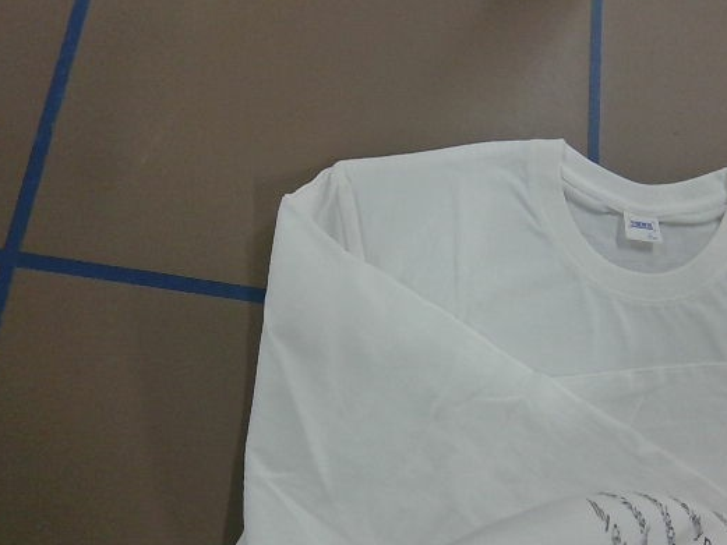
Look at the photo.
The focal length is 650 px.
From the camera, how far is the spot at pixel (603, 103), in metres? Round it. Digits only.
0.52
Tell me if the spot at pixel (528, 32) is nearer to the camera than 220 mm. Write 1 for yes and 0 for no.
0
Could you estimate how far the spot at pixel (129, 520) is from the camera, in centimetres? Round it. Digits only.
39
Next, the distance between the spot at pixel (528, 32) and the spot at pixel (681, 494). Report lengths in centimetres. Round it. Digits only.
37
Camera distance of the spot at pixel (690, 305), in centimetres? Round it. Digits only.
49
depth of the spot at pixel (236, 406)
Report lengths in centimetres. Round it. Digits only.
42
